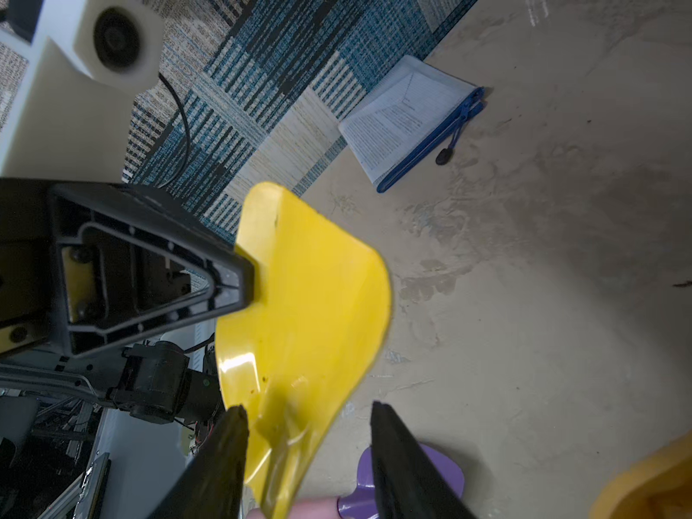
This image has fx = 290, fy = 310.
**Question:** What's the horizontal offset of the yellow shovel from the tool tip in this view?
**Answer:** Left 3 mm.

**Question:** What's the approach distance from the fingertips to the yellow shovel?
**Answer:** 8 mm.

